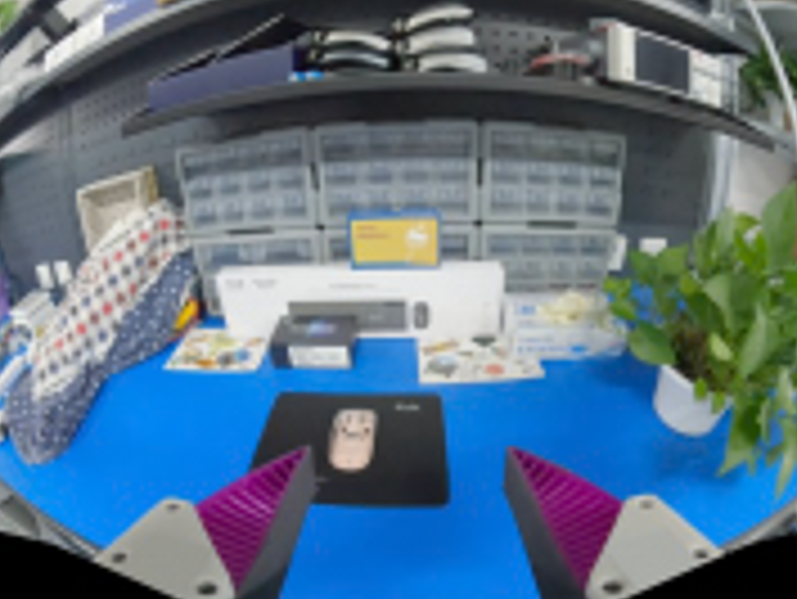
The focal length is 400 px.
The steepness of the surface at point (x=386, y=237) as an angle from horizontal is 87 deg.
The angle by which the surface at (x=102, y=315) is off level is 80 deg.
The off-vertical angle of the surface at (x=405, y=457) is 89 deg.
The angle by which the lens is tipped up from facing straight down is 62 deg.
